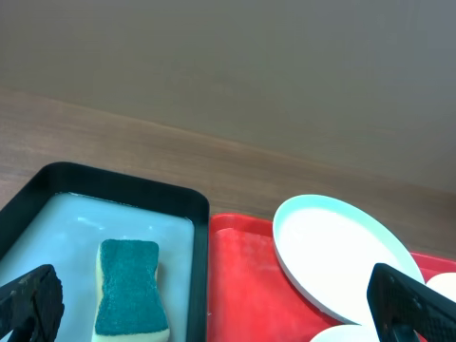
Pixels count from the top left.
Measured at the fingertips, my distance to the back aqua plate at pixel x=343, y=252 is thirty-five centimetres.
